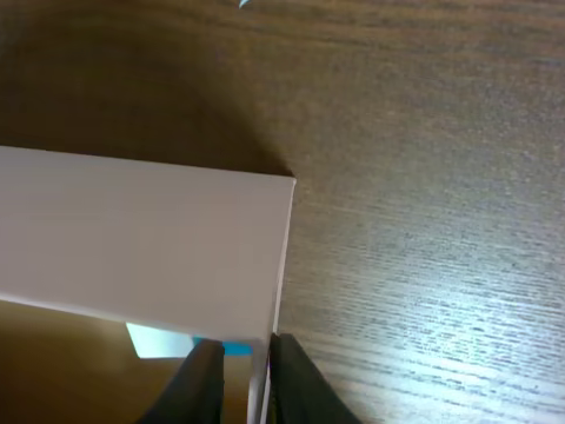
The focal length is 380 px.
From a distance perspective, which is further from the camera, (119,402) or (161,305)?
(119,402)

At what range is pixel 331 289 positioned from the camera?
0.186 m

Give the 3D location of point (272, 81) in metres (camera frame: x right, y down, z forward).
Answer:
(-0.004, -0.052, 0.152)

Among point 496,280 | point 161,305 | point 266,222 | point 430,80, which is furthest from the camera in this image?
point 496,280

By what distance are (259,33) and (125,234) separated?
0.092 meters

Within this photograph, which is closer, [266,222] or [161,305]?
[161,305]

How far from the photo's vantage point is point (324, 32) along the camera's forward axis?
14.4 cm

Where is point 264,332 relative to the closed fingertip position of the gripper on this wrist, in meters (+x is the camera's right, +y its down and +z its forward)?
(0.004, -0.009, -0.013)

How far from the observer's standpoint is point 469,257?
17.4 cm

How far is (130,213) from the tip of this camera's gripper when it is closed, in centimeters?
5.9

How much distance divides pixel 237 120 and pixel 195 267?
80 mm

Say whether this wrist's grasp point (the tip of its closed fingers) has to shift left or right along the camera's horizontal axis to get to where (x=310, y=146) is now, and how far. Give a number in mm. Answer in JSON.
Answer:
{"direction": "right", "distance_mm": 20}

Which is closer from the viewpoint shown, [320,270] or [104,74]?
[104,74]

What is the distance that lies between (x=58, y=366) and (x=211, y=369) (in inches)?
7.90

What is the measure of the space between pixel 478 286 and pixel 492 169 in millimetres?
55

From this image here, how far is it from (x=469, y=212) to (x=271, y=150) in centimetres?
8.7

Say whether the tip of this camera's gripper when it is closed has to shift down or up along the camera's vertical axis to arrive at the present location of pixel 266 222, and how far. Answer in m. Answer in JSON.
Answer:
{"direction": "up", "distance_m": 0.031}

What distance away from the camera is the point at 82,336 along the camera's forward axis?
21.0 cm

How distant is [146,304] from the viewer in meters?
0.085

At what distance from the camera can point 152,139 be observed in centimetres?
16.4

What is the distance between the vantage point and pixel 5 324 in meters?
0.211

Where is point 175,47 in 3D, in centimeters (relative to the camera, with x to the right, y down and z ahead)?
(-4.3, -6.6, 14.9)

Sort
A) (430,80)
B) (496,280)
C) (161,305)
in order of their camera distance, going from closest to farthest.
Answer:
(161,305) → (430,80) → (496,280)

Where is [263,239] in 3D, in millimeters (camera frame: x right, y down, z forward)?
(-6, 8, 116)

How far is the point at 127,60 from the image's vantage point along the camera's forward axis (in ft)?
0.499

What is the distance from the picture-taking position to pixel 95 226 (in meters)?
0.111

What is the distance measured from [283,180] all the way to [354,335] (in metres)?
0.089
